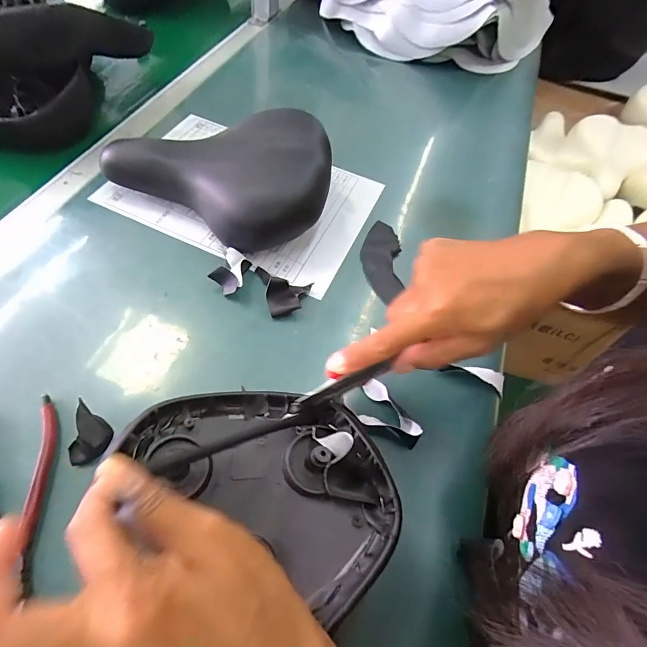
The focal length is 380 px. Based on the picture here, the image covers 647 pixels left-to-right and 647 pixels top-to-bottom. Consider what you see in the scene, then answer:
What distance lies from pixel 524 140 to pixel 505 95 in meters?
0.144

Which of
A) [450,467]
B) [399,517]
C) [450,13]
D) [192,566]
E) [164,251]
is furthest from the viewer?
[450,13]

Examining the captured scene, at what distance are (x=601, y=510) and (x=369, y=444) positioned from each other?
125mm

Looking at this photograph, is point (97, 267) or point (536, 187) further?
point (536, 187)

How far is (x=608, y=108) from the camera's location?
114.2 cm

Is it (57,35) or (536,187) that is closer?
(57,35)

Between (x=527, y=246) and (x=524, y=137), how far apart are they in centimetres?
51.4

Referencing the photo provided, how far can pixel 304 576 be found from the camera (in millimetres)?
218

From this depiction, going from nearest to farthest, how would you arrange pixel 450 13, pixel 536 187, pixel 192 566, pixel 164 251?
1. pixel 192 566
2. pixel 164 251
3. pixel 450 13
4. pixel 536 187

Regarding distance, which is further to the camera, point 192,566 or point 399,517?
point 399,517

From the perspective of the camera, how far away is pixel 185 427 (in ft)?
0.833

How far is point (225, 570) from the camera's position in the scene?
0.500ft

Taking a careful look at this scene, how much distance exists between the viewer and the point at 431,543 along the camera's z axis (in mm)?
326

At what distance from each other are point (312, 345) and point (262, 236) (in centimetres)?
12.4

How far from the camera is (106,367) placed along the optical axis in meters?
0.320

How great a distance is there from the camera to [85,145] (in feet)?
1.664

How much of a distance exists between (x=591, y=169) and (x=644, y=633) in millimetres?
965

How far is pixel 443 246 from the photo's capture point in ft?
0.811

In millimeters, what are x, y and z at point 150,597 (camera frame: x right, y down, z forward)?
(-64, 100, 133)

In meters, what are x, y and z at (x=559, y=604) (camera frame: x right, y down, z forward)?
(0.093, 0.112, 0.156)

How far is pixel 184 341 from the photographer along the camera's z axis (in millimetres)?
342

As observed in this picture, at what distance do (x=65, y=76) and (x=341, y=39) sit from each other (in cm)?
51.3

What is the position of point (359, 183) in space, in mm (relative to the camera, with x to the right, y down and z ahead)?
(44, -182, 497)
